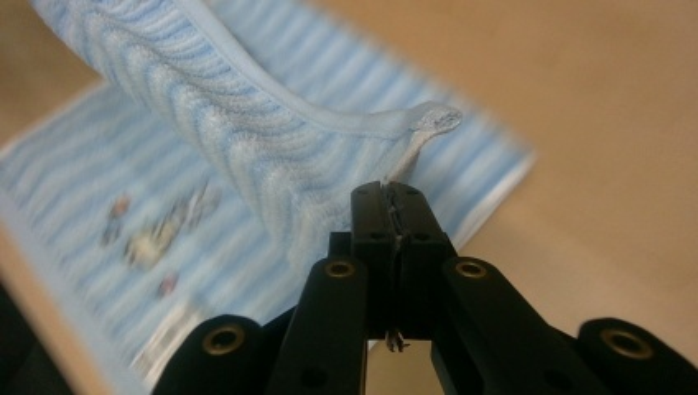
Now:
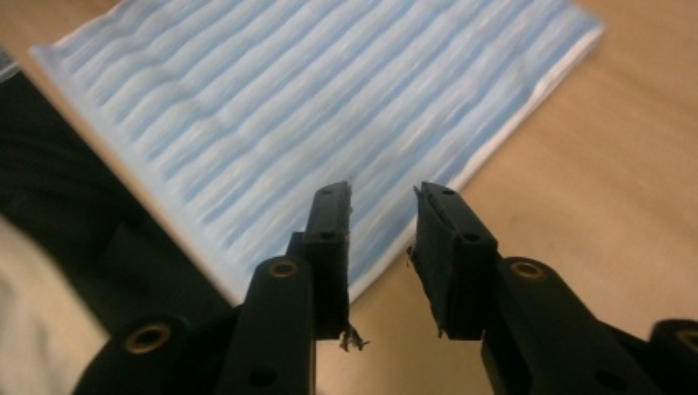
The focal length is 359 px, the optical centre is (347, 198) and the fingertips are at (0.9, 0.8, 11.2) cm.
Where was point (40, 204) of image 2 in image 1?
out of view
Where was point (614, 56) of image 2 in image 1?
[538, 195]
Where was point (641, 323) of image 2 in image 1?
out of view
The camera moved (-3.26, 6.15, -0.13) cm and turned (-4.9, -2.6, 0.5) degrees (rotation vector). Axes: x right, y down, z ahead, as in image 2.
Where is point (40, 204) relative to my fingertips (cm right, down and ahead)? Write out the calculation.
Match in image 1: out of view, so can't triangulate
Estimated depth ~ 21.5 cm
Right of the camera ~ -18.6 cm
Down from the camera ~ 0.4 cm
Offset = (right, down, depth) - fingertips = (-18.6, 0.4, 21.5) - (0.9, 0.8, 11.2) = (-19.5, -0.4, 10.3) cm
If I closed now, would that point be between the fingertips? no
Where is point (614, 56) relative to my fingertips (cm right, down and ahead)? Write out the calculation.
Match in image 1: (538, 195)
Lens distortion: small
With the camera's turn undone = (538, 195) rotated by (4.9, 2.6, -0.5) degrees = (560, 162)
Shift in y = 162 - 56 = 106 px
Pixels from centre = 162 - 198 = -36 px
Depth = (focal length * move down - pixels from centre * move ahead) / shift = (359 * 6.15 - (-36) * (-0.13)) / 106 = (2207.85 - 4.68) / 106 = 2203.17 / 106 = 20.8 cm
Right of the camera ~ 15.7 cm
Down from the camera ~ -8.3 cm
Offset = (right, down, depth) - fingertips = (15.7, -8.3, 20.8) - (0.9, 0.8, 11.2) = (14.8, -9.1, 9.6) cm
If I closed now, would that point be between the fingertips? no
